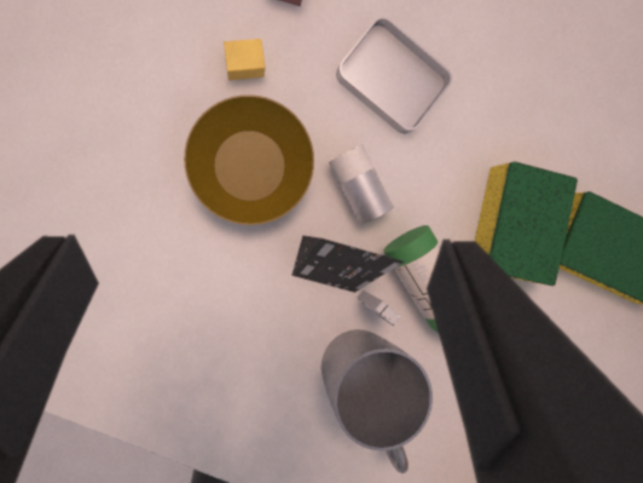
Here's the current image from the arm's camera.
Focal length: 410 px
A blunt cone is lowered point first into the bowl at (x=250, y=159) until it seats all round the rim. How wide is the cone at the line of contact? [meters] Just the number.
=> 0.102
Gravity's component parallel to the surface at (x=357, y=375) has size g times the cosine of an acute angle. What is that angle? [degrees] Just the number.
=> 90
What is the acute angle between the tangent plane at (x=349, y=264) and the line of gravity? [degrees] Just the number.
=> 22
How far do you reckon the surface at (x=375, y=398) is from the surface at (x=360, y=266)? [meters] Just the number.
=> 0.141
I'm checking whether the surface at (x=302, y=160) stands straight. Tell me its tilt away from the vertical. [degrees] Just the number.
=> 31
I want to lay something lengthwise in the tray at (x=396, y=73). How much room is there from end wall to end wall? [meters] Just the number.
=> 0.086
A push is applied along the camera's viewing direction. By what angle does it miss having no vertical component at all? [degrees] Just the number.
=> 79
